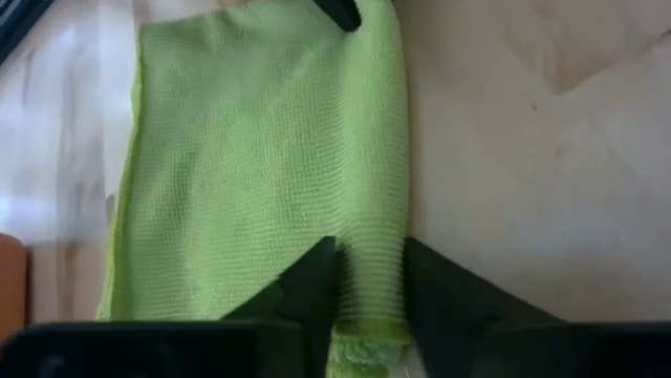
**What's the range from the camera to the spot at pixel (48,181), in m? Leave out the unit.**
0.262

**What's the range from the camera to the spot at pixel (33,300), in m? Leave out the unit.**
0.224

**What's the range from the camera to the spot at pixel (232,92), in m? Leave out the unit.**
0.166

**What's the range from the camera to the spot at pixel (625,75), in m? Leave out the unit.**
0.095

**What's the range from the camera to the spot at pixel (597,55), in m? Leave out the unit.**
0.100

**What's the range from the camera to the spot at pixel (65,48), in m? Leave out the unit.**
0.324

